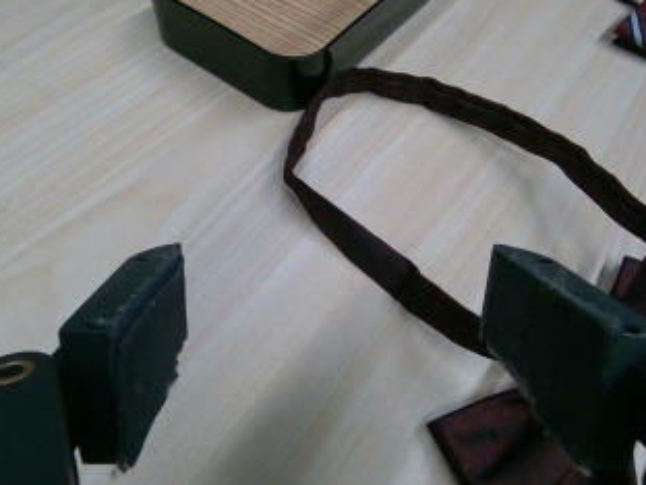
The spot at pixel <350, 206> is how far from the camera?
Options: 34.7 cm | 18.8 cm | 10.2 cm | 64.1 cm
18.8 cm

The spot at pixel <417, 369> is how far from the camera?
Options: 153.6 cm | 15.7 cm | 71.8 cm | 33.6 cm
15.7 cm

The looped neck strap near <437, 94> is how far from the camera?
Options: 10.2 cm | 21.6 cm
21.6 cm

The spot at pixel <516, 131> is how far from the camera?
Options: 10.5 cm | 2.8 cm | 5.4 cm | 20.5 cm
20.5 cm

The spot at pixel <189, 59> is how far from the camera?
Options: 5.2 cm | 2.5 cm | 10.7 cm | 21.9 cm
21.9 cm

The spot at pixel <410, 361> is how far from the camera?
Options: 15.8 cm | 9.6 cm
15.8 cm

